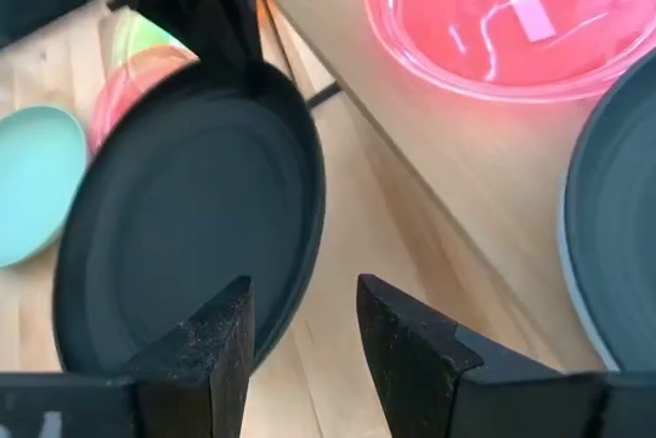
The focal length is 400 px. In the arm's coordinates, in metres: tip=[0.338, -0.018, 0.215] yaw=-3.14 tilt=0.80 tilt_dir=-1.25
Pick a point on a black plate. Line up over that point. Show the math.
Black plate: pixel (198, 208)
Going straight down, the gripper lands at: (373, 349)
Offset right in the picture ≈ -0.079 m
Offset up in the picture ≈ 0.065 m
Picture right, in the arm's axes = (cos(yaw), sin(yaw)) = (cos(-3.14), sin(-3.14)) = (-1.000, -0.002)
Picture up, in the arm's axes = (-sin(yaw), cos(yaw)) = (0.002, -1.000)
Move = offset right × picture right + offset up × picture up = -0.079 × (-1.000, -0.002) + 0.065 × (0.002, -1.000) = (0.079, -0.065) m
Goal = tip + move = (0.338, -0.018) + (0.079, -0.065) = (0.417, -0.083) m
Distance to move = √(0.079² + (-0.065)²) = 0.102 m
Lined up before moving (within 0.02 m)? 0.102 ≥ 0.02, so no
